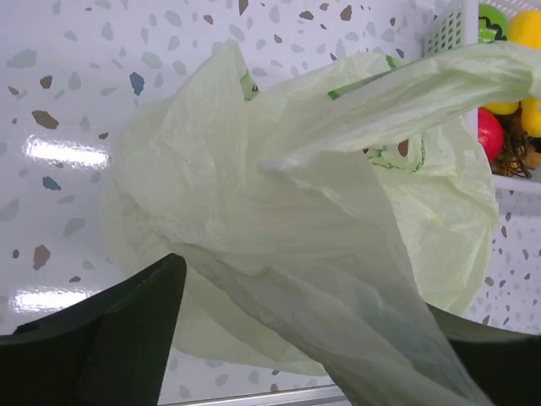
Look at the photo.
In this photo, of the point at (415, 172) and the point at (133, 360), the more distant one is the point at (415, 172).
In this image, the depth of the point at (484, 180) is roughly 27.4 centimeters.
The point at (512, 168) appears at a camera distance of 43.2 centimeters.
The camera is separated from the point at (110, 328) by 8.2 centimeters.
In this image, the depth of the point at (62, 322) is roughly 7.3 centimeters.
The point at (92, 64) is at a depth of 29.8 centimeters.
